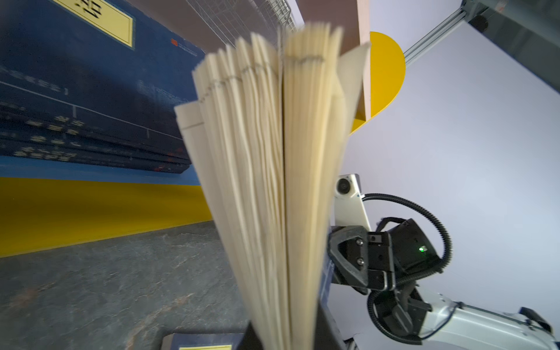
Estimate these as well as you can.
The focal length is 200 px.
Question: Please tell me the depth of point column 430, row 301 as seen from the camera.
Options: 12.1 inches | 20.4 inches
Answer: 12.1 inches

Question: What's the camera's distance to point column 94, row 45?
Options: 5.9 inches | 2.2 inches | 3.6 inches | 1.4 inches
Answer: 5.9 inches

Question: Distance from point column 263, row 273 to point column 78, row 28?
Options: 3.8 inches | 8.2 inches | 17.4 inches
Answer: 8.2 inches

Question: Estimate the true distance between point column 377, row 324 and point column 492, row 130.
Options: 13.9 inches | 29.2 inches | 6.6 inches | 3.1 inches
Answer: 29.2 inches

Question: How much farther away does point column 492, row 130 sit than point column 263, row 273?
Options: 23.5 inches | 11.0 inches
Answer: 23.5 inches

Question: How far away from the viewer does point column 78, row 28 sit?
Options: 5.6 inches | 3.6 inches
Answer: 5.6 inches

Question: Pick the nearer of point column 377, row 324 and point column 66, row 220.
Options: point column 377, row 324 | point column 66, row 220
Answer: point column 66, row 220

